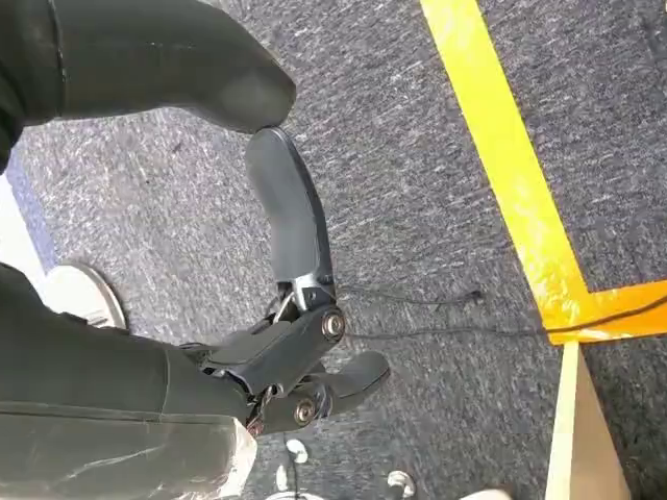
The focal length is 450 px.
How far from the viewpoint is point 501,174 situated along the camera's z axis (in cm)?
61.3

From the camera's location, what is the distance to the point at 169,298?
989 millimetres

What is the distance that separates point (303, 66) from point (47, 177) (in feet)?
2.623

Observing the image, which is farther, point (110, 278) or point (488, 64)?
point (110, 278)

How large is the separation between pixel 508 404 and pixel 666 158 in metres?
0.382

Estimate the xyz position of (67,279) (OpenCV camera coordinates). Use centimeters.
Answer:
(-69.3, 7.7, 112.4)

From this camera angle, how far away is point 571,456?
389 mm

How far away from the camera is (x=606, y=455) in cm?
54.7

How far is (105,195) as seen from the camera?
3.318 feet

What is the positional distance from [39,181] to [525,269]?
1.167 metres

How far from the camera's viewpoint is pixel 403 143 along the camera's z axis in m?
0.664

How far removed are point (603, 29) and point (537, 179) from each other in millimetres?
178

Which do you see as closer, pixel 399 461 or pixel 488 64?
pixel 488 64

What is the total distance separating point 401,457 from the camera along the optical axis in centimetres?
78.6

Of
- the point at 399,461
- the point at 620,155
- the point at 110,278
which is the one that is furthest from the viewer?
the point at 110,278

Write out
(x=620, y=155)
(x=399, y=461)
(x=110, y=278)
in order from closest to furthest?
(x=620, y=155), (x=399, y=461), (x=110, y=278)

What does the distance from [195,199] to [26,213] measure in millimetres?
657

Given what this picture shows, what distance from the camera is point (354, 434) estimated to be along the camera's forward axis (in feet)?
2.702

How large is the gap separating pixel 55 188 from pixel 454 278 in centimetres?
100.1

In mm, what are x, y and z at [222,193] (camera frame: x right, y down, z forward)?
(-212, -108, 846)

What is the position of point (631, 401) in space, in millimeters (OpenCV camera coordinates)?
(383, 196, 602)

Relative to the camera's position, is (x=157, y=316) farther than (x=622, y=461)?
Yes

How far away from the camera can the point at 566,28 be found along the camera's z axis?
1.783 feet
